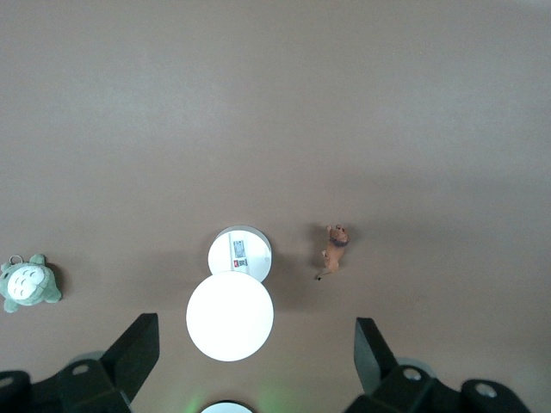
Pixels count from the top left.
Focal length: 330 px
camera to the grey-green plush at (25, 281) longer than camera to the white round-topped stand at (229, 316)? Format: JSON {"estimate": true}
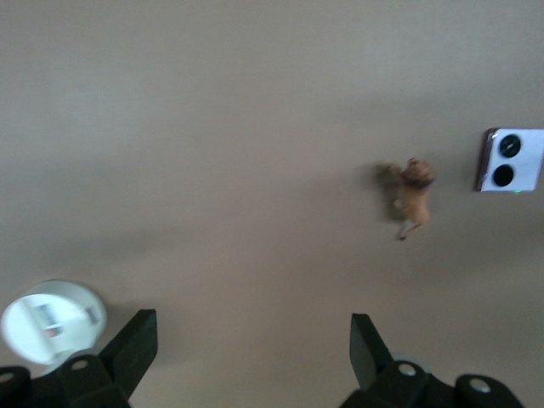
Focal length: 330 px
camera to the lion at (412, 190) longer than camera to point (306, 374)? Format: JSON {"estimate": false}
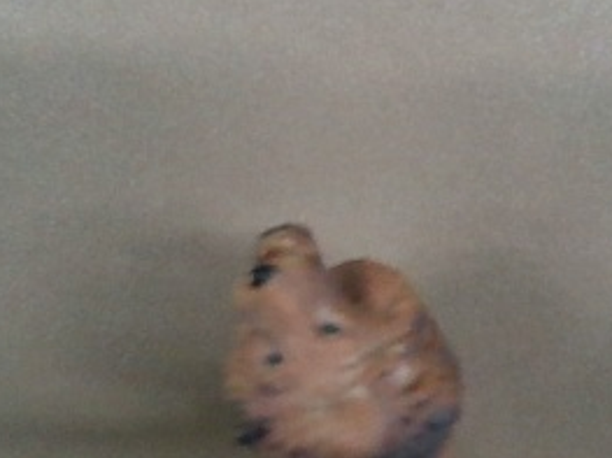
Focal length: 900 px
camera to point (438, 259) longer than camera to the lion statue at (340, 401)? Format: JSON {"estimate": true}
